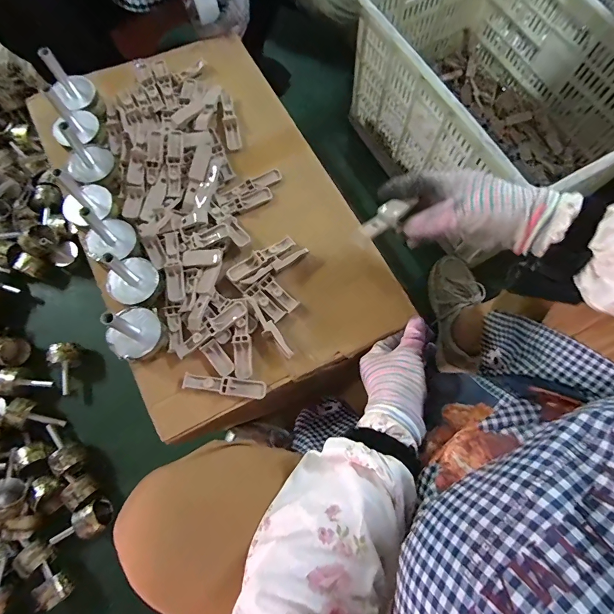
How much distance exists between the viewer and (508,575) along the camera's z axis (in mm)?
179

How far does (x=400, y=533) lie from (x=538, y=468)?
0.517ft

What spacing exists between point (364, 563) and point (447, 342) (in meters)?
0.517

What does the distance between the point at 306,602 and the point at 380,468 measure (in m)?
0.118

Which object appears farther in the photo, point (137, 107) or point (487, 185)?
point (137, 107)

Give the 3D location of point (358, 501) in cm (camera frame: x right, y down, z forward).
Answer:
(4.4, 16.6, 31.2)

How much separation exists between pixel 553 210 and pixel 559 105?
2.206ft

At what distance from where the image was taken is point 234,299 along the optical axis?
18.35 inches

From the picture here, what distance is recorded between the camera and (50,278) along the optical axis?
867 millimetres

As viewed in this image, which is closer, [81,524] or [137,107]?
[137,107]

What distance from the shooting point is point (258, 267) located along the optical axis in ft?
1.589

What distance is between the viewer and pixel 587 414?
0.231m

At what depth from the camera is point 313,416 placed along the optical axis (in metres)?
0.535

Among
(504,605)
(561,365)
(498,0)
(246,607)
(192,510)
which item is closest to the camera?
(504,605)

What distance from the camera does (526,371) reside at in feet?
1.513

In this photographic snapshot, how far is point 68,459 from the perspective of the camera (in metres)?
0.730

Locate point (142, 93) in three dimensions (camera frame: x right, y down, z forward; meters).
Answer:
(-0.258, -0.334, 0.571)

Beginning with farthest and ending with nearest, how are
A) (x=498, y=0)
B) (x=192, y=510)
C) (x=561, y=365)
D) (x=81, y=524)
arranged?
(x=498, y=0)
(x=81, y=524)
(x=561, y=365)
(x=192, y=510)

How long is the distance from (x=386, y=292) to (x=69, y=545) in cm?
88.2

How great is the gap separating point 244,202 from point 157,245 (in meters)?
0.134

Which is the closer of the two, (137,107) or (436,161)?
(137,107)

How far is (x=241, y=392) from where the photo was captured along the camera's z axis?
1.452 ft

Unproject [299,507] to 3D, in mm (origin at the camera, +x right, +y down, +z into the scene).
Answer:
(-6, 178, 324)
